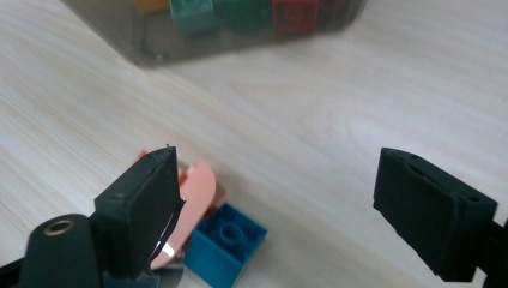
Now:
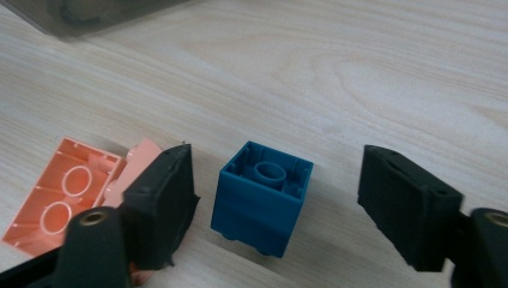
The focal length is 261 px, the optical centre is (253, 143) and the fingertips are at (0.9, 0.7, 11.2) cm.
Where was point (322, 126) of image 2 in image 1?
[329, 166]
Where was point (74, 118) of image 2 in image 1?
[143, 130]
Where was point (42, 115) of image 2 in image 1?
[121, 125]
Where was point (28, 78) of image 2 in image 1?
[111, 94]
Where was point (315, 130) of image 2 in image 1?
[323, 168]
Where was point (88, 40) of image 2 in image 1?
[158, 70]
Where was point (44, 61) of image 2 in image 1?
[124, 82]
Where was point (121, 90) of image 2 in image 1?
[180, 114]
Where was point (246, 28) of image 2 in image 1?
[280, 77]
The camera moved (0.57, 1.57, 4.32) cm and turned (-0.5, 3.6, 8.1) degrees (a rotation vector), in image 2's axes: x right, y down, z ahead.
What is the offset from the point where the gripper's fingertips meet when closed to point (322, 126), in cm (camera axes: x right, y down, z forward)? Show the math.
Match in image 1: (329, 166)
Lens distortion: small
Corrected for the turn = (329, 166) rotated by (0.5, -3.6, -8.1) degrees = (314, 154)
Parallax in y = 154 − 126 = 28 px
Pixels from centre = 154 − 143 = 11 px
Depth = (focal length × move down − pixels from centre × move ahead) / parallax = (261 × 1.57 − 11 × 4.32) / 28 = (409.77 − 47.52) / 28 = 362.25 / 28 = 12.9 cm
Right of the camera = (x − centre x) × depth / focal length = (322 − 253) × 12.9 / 261 = 3.4 cm
Down from the camera = (y − centre y) × depth / focal length = (126 − 143) × 12.9 / 261 = -0.8 cm
Offset = (right, down, depth) − fingertips = (3.4, -0.8, 12.9) − (0.9, 0.7, 11.2) = (2.5, -1.5, 1.7) cm
Would the fingertips close on that exact spot? no
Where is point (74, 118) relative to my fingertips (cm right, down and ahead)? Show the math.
Match in image 1: (143, 130)
Lens distortion: small
Corrected for the turn = (143, 130) rotated by (0.5, -3.6, -8.1) degrees = (122, 145)
Parallax in x = 122 − 74 = 48 px
Pixels from centre = 122 − 253 = -131 px
Depth = (focal length × move right − pixels from centre × move ahead) / parallax = (261 × 0.57 − (-131) × 4.32) / 48 = (148.77 − (-565.92)) / 48 = 714.69 / 48 = 14.9 cm
Right of the camera = (x − centre x) × depth / focal length = (74 − 253) × 14.9 / 261 = -10.2 cm
Down from the camera = (y − centre y) × depth / focal length = (118 − 143) × 14.9 / 261 = -1.4 cm
Offset = (right, down, depth) − fingertips = (-10.2, -1.4, 14.9) − (0.9, 0.7, 11.2) = (-11.1, -2.1, 3.7) cm
Would the fingertips close on that exact spot? no
